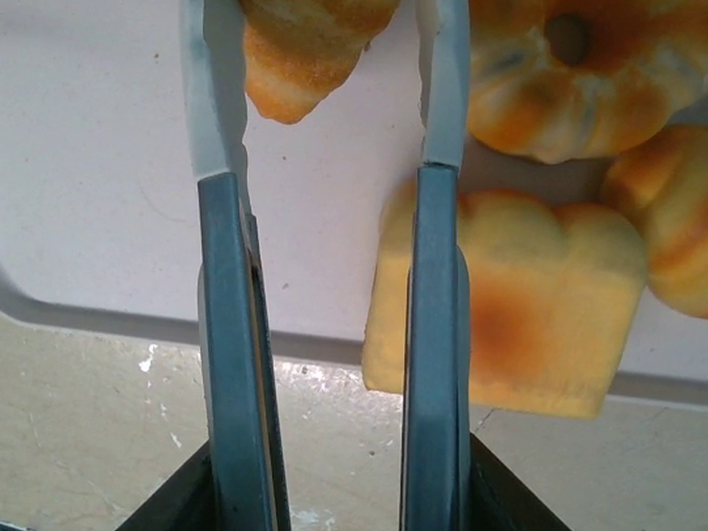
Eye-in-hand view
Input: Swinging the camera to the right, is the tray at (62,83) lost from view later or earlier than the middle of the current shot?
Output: Earlier
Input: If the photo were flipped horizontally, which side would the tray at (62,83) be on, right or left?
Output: Right
